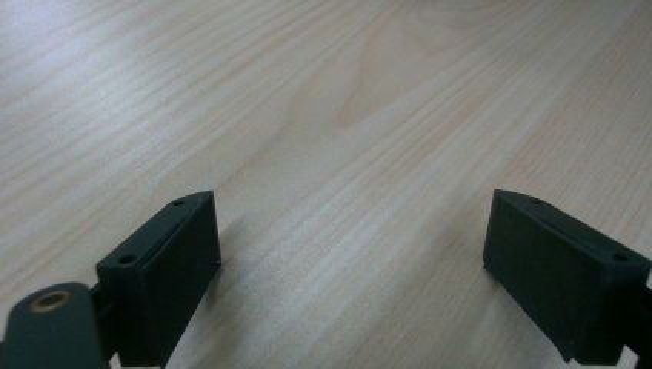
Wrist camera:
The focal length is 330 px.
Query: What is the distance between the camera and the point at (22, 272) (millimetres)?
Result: About 102 millimetres
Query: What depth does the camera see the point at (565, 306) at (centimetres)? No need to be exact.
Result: About 7 centimetres
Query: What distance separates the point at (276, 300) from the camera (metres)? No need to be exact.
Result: About 0.10 metres
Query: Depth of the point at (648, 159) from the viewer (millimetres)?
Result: About 125 millimetres
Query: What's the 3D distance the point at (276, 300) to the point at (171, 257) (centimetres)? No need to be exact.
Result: About 4 centimetres
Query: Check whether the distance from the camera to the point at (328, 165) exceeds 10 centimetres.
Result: Yes
